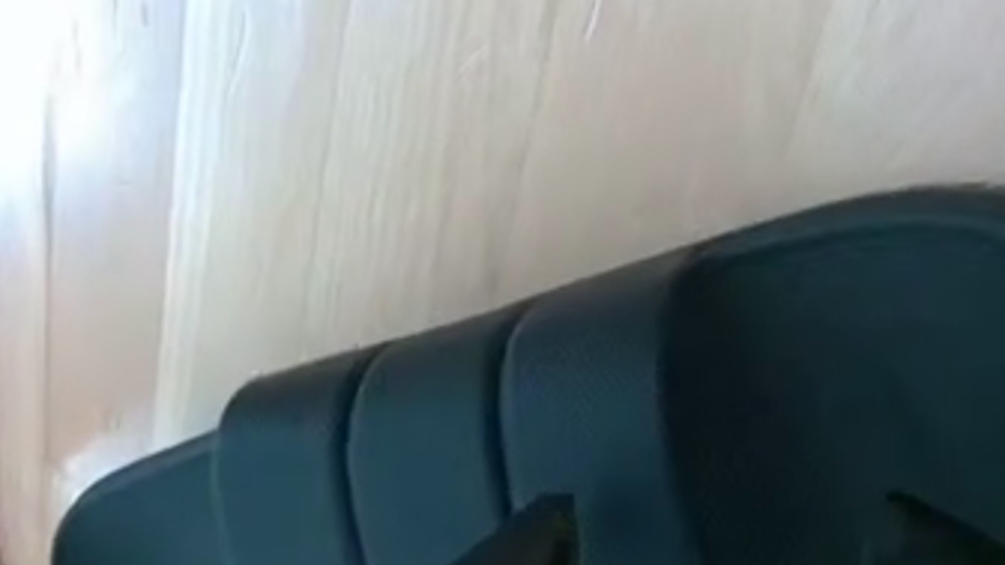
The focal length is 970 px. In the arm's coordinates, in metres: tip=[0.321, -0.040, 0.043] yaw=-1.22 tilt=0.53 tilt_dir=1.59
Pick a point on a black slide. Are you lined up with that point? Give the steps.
Black slide: pixel (928, 345)
Where the gripper would land: (726, 515)
Error right in the image ≈ 0.020 m
Error up in the image ≈ 0.020 m
Image right, in the arm's axes = (cos(yaw), sin(yaw)) = (cos(-1.22), sin(-1.22)) = (0.344, -0.939)
Image up, in the arm's axes = (-sin(yaw), cos(yaw)) = (0.939, 0.344)
Move = error right × image right + error up × image up = 0.020 × (0.344, -0.939) + 0.020 × (0.939, 0.344) = (0.026, -0.012) m
Goal = tip + move = (0.321, -0.040) + (0.026, -0.012) = (0.347, -0.052) m
Length of the move = √(0.026² + (-0.012)²) = 0.029 m
Lined up (within 0.02 m)? 0.029 ≥ 0.02, so no
